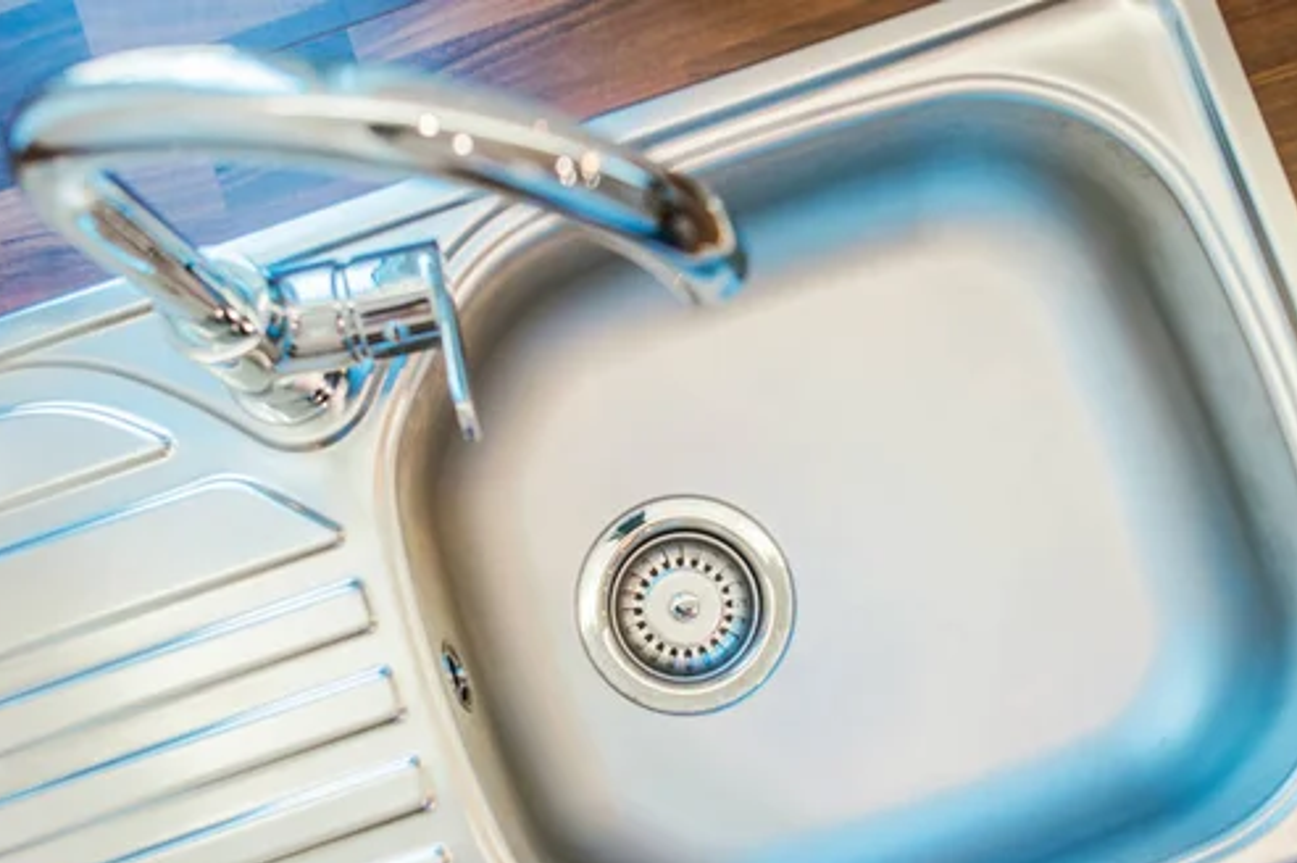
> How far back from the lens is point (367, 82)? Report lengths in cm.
52.7 cm
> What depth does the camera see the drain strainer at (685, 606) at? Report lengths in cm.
86.1 cm
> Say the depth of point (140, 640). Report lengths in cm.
78.0 cm
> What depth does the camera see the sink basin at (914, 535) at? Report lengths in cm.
85.0 cm
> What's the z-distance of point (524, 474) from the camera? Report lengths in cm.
85.1 cm
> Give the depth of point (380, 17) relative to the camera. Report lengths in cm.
82.6 cm
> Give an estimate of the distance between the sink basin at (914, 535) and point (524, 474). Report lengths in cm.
19.9 cm
